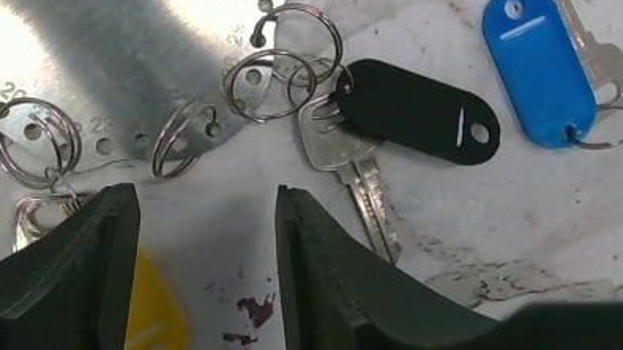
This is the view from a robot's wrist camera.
Horizontal move in the image needed to bring the black-tagged key at (402, 107) to the silver key at (604, 65): right.
Horizontal side of the blue-tagged key at (538, 65) where the fingertips appear: left
Vertical direction in the photo, the silvery metal plate at (2, 5) to the black-tagged key at (402, 107): down.
The silvery metal plate at (2, 5) is the target; the vertical direction the silver key at (604, 65) needs to travel in the image is up.
For the silvery metal plate at (2, 5) to be centred across the width of the image, it must move to the right.
